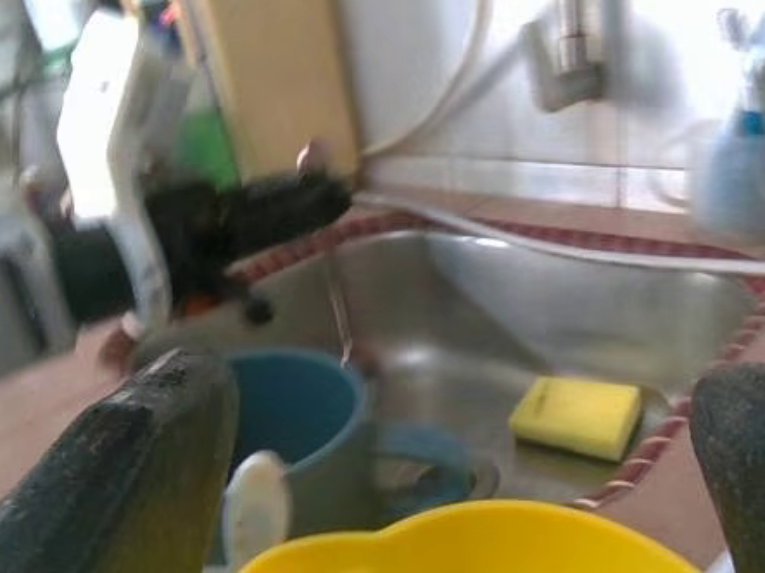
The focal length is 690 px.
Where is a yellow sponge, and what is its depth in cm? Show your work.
Position in the image: (574, 415)
Opposite edges: (520, 402), (633, 425)
Apparent size = sqrt((633 - 520)^2 + (425 - 402)^2) = 115 px
Actual size: about 9.7 cm
Distance from the camera = focal length * actual size / apparent size = 690 * 9.7 / 115 = 58.2 cm
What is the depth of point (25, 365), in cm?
25.7
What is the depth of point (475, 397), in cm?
67.4
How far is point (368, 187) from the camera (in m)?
0.795
